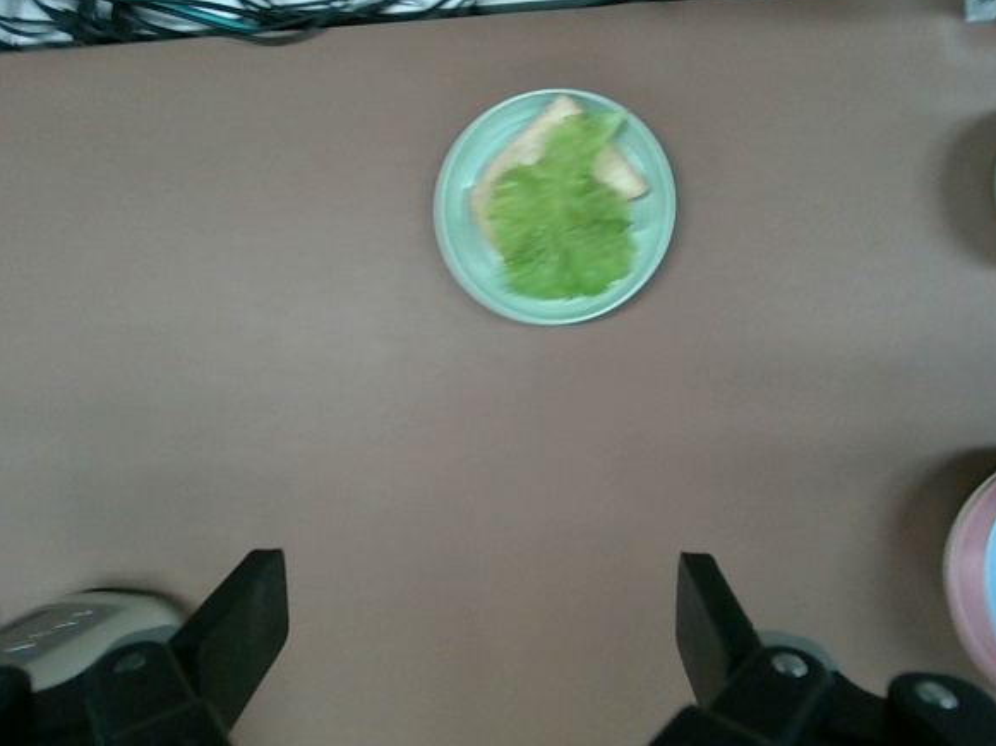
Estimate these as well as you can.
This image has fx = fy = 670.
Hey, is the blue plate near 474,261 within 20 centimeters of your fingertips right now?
no
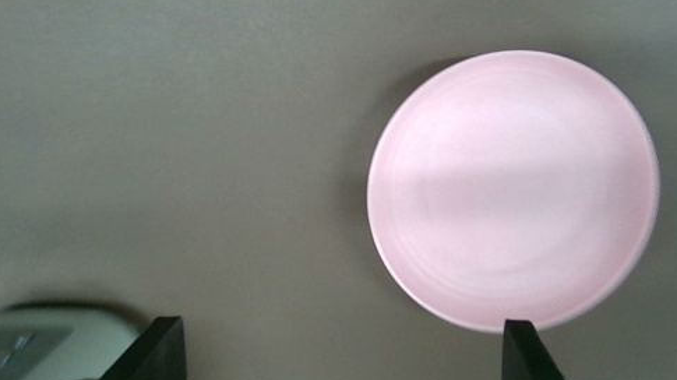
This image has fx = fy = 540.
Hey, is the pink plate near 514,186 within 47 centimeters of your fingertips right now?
yes
